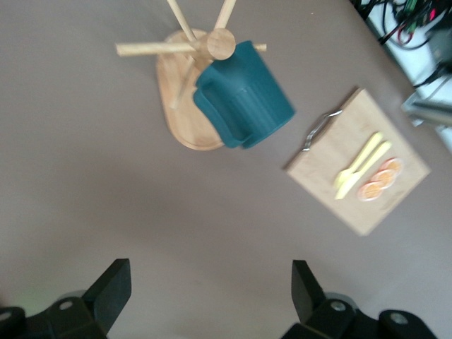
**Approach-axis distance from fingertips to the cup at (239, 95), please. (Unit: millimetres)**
about 120 mm

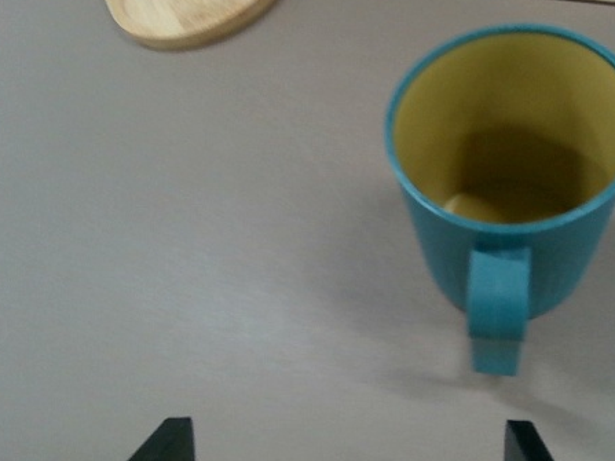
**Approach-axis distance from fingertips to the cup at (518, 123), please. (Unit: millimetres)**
about 72 mm

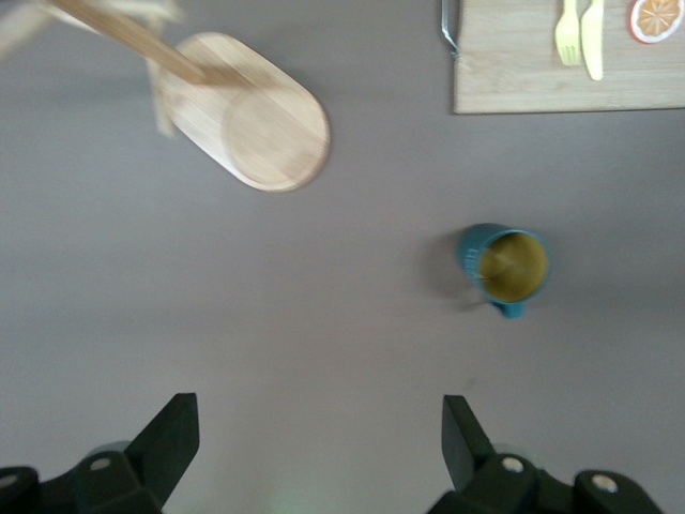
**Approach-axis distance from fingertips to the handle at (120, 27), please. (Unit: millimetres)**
about 184 mm

